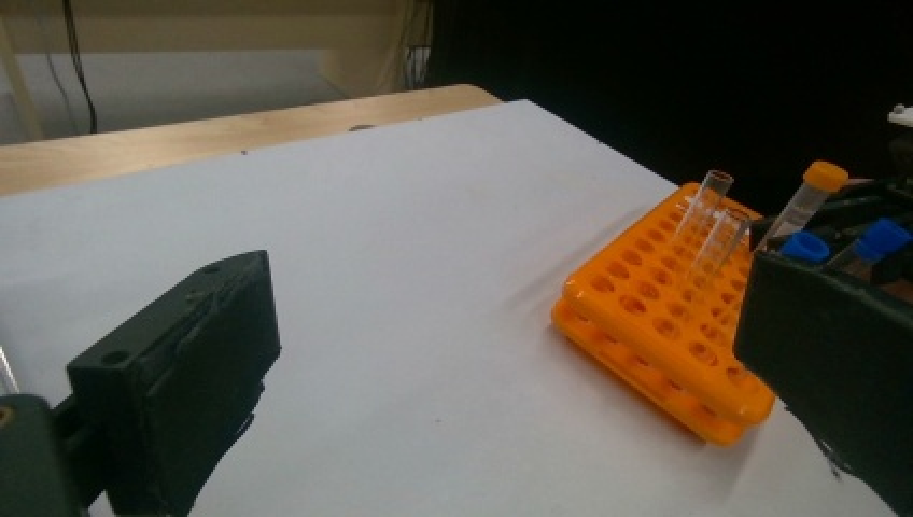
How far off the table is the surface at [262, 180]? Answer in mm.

~0 millimetres

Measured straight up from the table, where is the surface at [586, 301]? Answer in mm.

~45 millimetres

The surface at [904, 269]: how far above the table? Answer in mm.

~86 millimetres

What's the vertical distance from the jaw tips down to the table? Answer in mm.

~151 millimetres

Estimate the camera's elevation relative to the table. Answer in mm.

~221 millimetres

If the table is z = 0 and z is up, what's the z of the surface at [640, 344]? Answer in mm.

~43 millimetres

